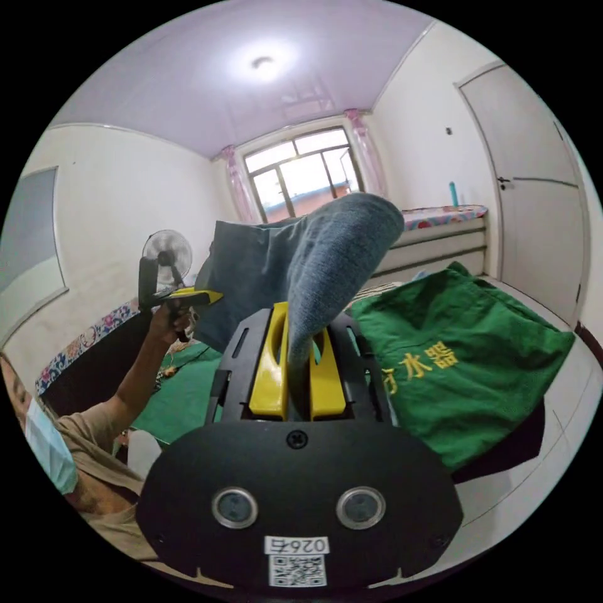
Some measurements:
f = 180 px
Say the depth of the surface at (228, 165). (Unit: centimeters)
Answer:
Approx. 308 cm.
Please determine how far apart the surface at (292, 184) and the surface at (365, 157) are. (Unit: centimeters)
Answer:
Approx. 176 cm.
Which of the two, the surface at (228, 177) or the surface at (174, 187), is further from the camera?
Answer:
The surface at (228, 177).
Which sits further from the lens, the surface at (365, 157) or the surface at (259, 173)?
Answer:
The surface at (259, 173).
please estimate depth for the surface at (282, 205)
(Unit: centimeters)
Answer:
Approx. 366 cm.
From the camera, how far is the surface at (292, 184), in centimeters?
Answer:
Approx. 345 cm.
